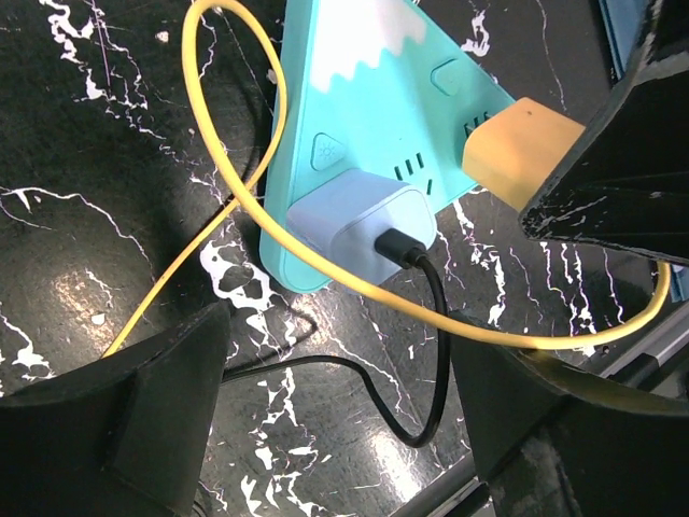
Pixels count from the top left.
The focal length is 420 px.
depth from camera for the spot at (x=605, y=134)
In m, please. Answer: Around 0.120 m.
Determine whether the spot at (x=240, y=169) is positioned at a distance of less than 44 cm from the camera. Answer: Yes
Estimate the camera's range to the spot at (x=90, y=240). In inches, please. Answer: That's 7.1 in.
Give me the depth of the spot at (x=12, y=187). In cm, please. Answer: About 16.7 cm.
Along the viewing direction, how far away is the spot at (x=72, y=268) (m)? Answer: The depth is 0.179 m.
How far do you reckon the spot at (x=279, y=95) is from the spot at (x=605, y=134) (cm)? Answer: Close to 11.9 cm.
